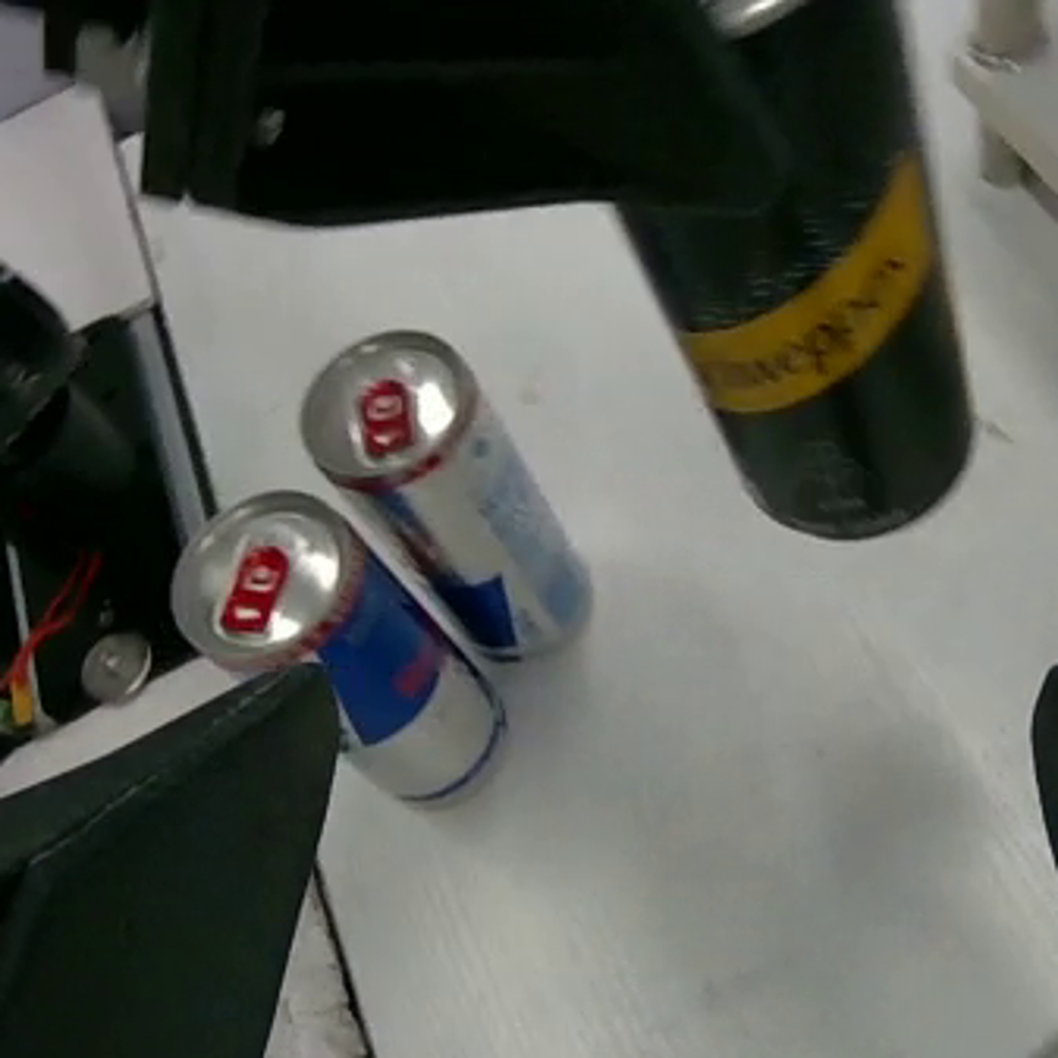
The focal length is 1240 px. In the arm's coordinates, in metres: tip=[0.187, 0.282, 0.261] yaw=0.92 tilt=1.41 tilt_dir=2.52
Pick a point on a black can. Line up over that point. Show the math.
Black can: pixel (811, 318)
Where the gripper would land: (847, 1037)
Offset right in the image ~ 0.018 m (measured parallel to the ground, though from here the point appears left of the landing spot)
Offset up in the image ~ 0.078 m
Image right, in the arm's axes = (cos(yaw), sin(yaw)) = (cos(0.92), sin(0.92)) = (0.606, 0.796)
Image up, in the arm's axes = (-sin(yaw), cos(yaw)) = (-0.796, 0.606)
Move = offset right * image right + offset up * image up = 0.018 * (0.606, 0.796) + 0.078 * (-0.796, 0.606) = (-0.051, 0.062) m
New position = tip + move = (0.187, 0.282) + (-0.051, 0.062) = (0.136, 0.344) m
Distance to move = sqrt((-0.051)**2 + 0.062**2) = 0.080 m
Already lined up (within 0.02 m)? 0.080 >= 0.02, so no
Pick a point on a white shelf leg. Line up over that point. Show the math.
White shelf leg: pixel (1009, 36)
Where the gripper would land: (847, 1037)
Offset right in the image ~ 0.087 m
Offset up in the image ~ 0.328 m
Image right, in the arm's axes = (cos(yaw), sin(yaw)) = (cos(0.92), sin(0.92)) = (0.606, 0.796)
Image up, in the arm's axes = (-sin(yaw), cos(yaw)) = (-0.796, 0.606)
Move = offset right * image right + offset up * image up = 0.087 * (0.606, 0.796) + 0.328 * (-0.796, 0.606) = (-0.208, 0.268) m
New position = tip + move = (0.187, 0.282) + (-0.208, 0.268) = (-0.021, 0.550) m
Distance to move = sqrt((-0.208)**2 + 0.268**2) = 0.339 m
Already lined up (within 0.02 m)? 0.339 >= 0.02, so no
